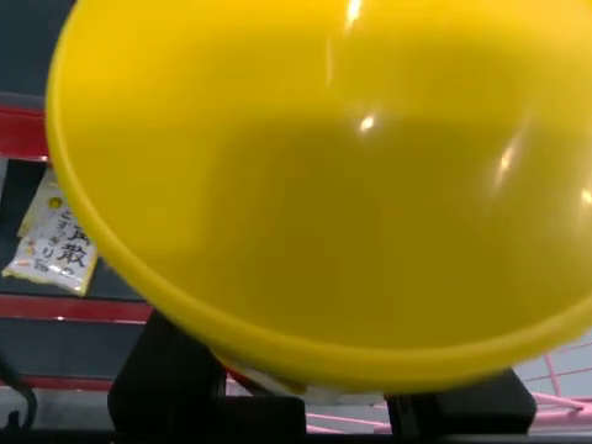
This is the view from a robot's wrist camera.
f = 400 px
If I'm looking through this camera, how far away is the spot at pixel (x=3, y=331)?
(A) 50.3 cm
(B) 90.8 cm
(B)

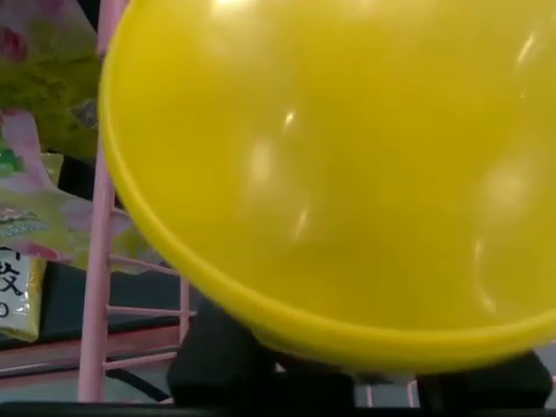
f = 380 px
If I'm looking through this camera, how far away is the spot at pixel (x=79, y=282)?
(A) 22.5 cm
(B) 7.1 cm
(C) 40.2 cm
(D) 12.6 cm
(C)

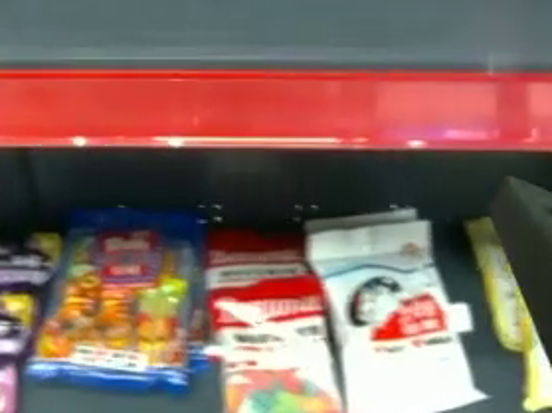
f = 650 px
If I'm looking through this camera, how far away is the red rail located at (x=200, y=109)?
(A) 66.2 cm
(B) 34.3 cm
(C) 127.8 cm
(B)

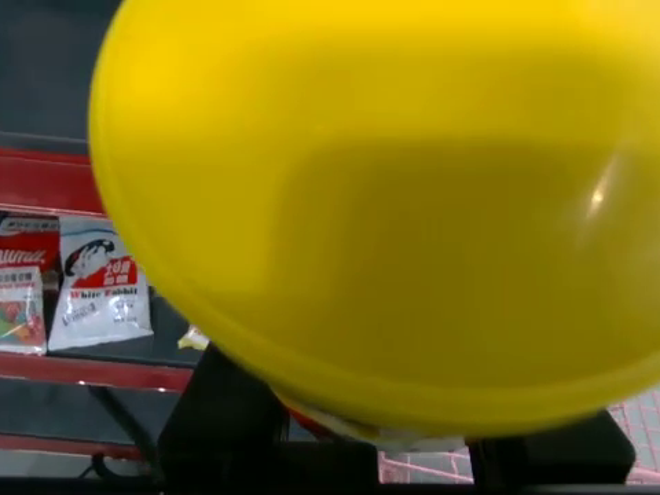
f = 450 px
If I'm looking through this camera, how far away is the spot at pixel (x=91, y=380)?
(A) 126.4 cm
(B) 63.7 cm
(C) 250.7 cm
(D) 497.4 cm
(B)

